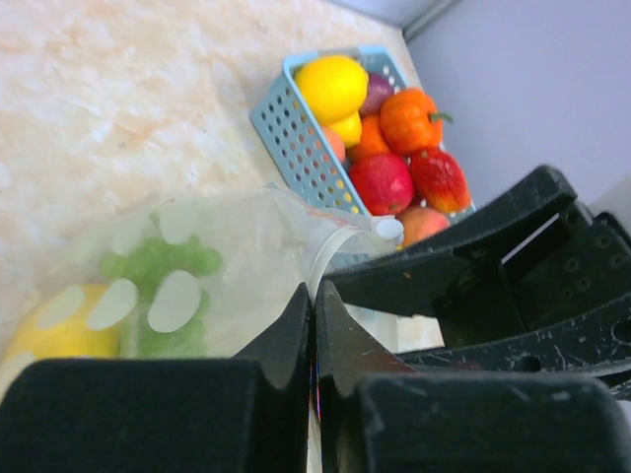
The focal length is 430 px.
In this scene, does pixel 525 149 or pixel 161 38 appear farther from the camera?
pixel 525 149

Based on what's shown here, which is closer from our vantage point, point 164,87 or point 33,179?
point 33,179

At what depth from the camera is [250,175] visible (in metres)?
0.445

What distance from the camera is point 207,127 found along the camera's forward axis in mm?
429

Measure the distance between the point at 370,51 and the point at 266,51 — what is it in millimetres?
127

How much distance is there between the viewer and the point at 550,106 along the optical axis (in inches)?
26.63

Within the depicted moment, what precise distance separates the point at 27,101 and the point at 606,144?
72.5 centimetres

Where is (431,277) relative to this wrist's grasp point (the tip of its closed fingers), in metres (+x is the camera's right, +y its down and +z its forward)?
(0.056, 0.000, 0.057)

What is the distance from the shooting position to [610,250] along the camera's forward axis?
6.39 inches

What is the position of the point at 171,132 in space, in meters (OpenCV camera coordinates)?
(-0.136, -0.098, 0.400)

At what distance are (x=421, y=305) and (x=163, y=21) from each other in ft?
1.306

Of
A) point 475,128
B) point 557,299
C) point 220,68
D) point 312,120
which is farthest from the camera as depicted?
point 475,128

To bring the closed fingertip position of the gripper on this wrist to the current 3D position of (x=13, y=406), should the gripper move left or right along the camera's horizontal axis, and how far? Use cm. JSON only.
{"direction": "left", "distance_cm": 2.4}

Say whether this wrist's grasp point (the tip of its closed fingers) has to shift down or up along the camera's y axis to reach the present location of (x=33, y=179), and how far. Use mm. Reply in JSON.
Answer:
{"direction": "up", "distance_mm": 61}

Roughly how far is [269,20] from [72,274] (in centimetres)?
41.1

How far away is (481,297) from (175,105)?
0.337 m

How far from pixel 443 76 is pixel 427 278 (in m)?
0.705

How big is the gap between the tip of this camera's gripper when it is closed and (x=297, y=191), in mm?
320

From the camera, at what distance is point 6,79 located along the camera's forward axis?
32.2 centimetres

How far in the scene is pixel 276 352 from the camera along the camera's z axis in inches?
3.40

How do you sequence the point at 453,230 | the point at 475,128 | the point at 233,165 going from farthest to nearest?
1. the point at 475,128
2. the point at 233,165
3. the point at 453,230

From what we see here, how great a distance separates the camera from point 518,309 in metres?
0.191

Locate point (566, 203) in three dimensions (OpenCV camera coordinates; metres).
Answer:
(0.108, -0.014, 0.182)

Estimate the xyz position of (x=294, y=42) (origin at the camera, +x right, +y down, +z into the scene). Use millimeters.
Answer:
(-28, -258, 566)

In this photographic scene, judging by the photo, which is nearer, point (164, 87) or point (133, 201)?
point (133, 201)

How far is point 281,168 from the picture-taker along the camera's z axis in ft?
1.516

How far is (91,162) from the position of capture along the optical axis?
34.3 centimetres
